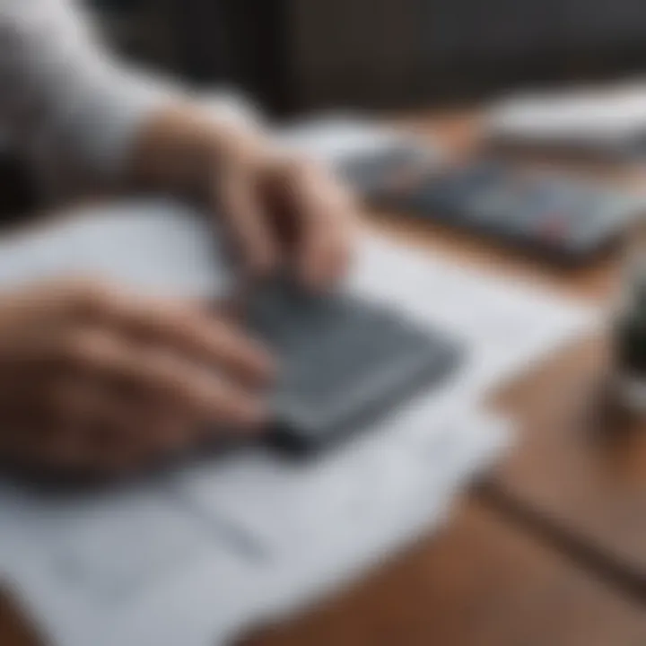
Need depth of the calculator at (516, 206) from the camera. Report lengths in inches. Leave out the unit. 42.2
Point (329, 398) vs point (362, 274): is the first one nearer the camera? Yes.
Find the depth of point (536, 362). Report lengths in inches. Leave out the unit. 35.3
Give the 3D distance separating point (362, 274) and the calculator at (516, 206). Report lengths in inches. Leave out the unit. 5.2
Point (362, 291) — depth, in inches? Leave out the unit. 38.1
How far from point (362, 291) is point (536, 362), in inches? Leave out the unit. 4.7
